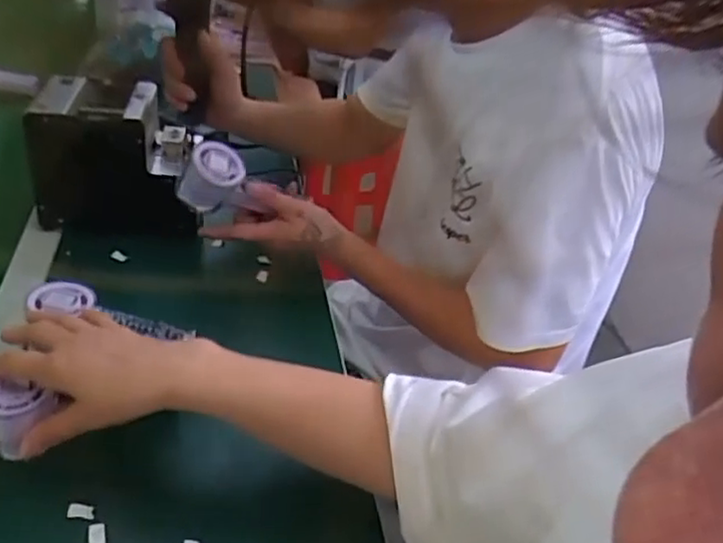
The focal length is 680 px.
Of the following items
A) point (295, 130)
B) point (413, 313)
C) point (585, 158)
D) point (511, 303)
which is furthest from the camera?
point (295, 130)

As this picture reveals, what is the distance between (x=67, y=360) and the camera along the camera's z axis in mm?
499

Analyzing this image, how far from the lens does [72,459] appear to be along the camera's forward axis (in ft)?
1.84

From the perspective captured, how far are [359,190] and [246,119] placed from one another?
4.497 feet

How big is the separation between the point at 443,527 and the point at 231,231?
42.5 centimetres

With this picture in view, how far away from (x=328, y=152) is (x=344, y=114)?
0.281 feet

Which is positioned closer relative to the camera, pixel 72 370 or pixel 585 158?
pixel 72 370

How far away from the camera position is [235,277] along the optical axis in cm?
81.5

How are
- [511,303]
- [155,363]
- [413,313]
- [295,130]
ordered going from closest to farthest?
[155,363]
[511,303]
[413,313]
[295,130]

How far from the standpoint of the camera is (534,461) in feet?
1.16

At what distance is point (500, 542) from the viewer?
0.38 meters

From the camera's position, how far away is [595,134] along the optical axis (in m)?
0.56

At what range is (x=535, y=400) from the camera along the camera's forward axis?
0.39 metres

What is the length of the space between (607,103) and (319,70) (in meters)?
1.31

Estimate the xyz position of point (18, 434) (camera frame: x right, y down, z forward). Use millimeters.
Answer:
(-260, 124, 515)

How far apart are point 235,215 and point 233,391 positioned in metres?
0.30

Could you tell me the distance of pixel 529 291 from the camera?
0.65 m

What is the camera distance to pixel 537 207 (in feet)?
2.02

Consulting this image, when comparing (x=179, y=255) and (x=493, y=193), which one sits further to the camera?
(x=179, y=255)

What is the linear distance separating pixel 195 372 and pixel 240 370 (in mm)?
33

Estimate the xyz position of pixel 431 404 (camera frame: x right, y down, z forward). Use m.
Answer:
(0.049, 0.093, 0.474)

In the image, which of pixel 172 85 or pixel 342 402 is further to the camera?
pixel 172 85

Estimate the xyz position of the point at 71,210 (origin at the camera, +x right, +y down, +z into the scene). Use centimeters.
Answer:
(-34.4, -7.2, 80.4)
